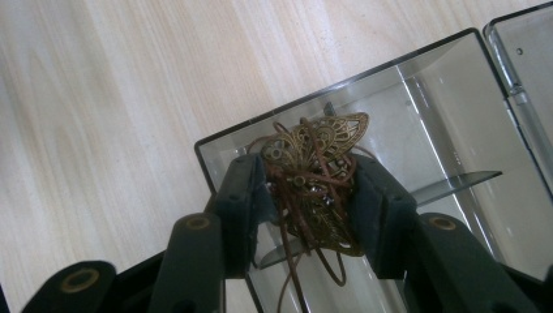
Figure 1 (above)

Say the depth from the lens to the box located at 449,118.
15.2 centimetres
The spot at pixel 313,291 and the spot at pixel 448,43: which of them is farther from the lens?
the spot at pixel 313,291
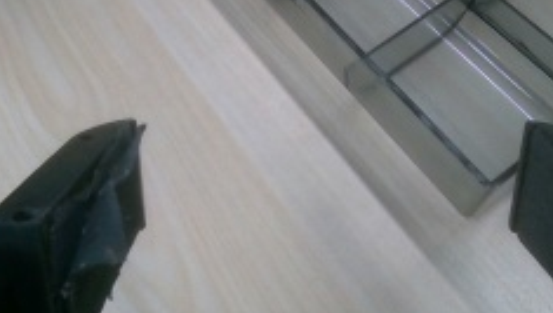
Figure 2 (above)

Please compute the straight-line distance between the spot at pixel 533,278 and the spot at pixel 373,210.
5.4 centimetres
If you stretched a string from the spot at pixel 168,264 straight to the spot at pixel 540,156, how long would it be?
13.2 centimetres
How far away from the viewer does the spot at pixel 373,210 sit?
18.1 centimetres
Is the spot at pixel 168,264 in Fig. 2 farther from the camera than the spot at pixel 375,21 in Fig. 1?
yes
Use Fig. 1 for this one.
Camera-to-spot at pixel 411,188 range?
15.4 centimetres
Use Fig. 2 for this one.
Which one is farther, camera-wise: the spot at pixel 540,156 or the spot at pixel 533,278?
the spot at pixel 533,278
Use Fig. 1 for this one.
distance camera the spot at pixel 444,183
15.2 centimetres
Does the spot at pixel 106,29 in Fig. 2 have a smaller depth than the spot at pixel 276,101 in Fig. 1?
no
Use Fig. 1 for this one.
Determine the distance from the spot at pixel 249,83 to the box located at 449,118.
11.1 centimetres
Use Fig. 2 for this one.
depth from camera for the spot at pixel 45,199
6.9 centimetres
